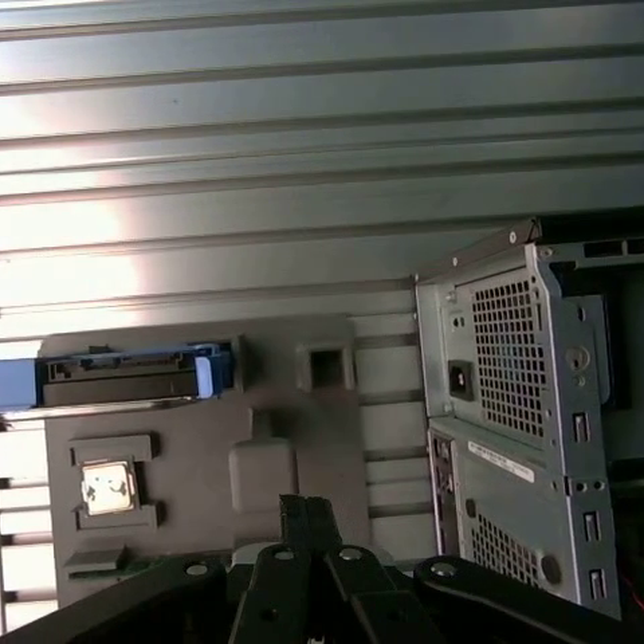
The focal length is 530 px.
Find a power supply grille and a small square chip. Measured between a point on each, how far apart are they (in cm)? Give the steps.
Power supply grille: at (510, 389), depth ≈ 27.1 cm
Small square chip: at (106, 486), depth ≈ 35.2 cm
Offset in the image plane ≈ 24.3 cm
Depth offset = 35.2 − 27.1 = 8.1 cm
Straight-line distance = √(offset in the image plane² + depth offset²) = √(24.3² + 8.1²) = 25.6 cm
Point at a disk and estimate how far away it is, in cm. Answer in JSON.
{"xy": [113, 379], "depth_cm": 21.9}
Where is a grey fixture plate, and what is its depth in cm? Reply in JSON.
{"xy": [282, 455], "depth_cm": 22.9}
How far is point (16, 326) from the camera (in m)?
0.37
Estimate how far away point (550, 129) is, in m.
0.38
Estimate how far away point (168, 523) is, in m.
0.36
